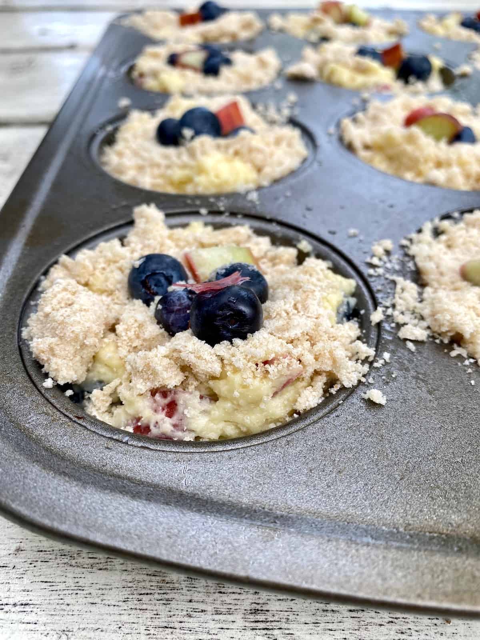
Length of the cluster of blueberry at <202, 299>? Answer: 0.027 metres.
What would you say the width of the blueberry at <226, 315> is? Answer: Just about 0.014 metres.
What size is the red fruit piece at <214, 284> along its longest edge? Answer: It's about 0.015 metres long.
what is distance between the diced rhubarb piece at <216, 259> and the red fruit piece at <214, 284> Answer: roughly 0.020 metres
